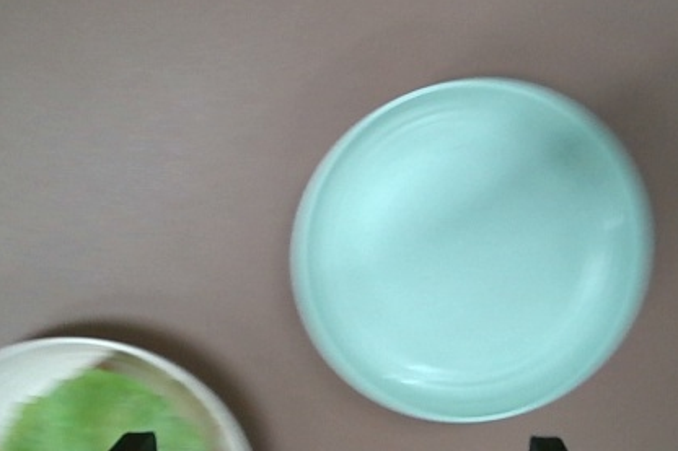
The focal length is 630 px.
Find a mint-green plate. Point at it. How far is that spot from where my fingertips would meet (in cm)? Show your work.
Where the fingertips would meet: at (350, 450), depth ≈ 16.4 cm
Mint-green plate: at (473, 246), depth ≈ 37.6 cm
Ahead = object depth - fingertip depth = 37.6 - 16.4 = 21.2 cm
Right of the fingertips ≈ 5.9 cm
Down from the fingertips ≈ -4.4 cm
Total distance = sqrt(ahead^2 + right^2 + down^2) = sqrt(21.2^2 + 5.9^2 + (-4.4)^2) = 22.4 cm
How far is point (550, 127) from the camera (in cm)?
35.2
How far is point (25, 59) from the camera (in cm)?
35.0
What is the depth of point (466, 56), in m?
0.361
